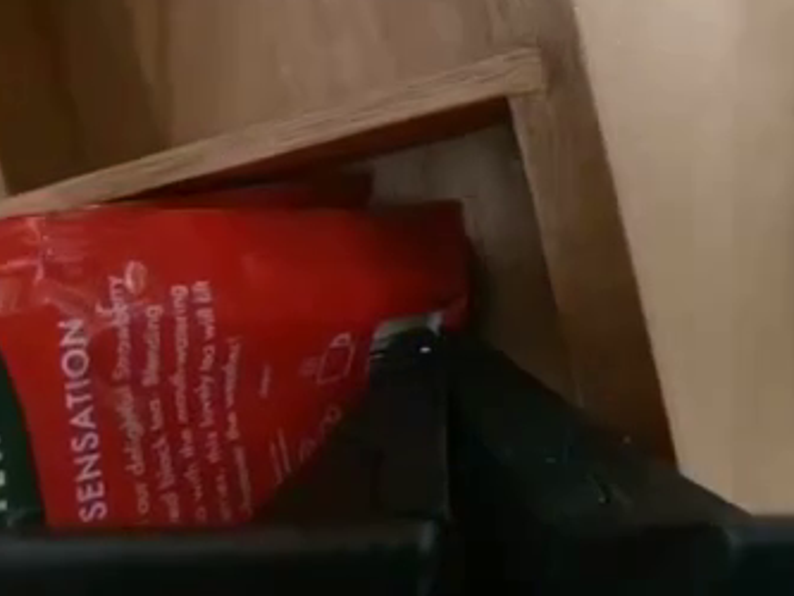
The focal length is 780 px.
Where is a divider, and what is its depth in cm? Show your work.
Position in the image: (306, 137)
Endpoints: (97, 202), (544, 74)
Apparent size = √((544 - 97)² + (202 - 74)²) = 465 px
Actual size ≈ 5.6 cm
Distance from the camera = focal length × actual size / apparent size = 780 × 5.6 / 465 = 9.4 cm
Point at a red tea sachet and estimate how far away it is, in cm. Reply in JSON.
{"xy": [139, 377], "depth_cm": 8.1}
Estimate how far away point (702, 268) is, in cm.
11.4
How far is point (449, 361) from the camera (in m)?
0.092
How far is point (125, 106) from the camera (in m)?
0.137
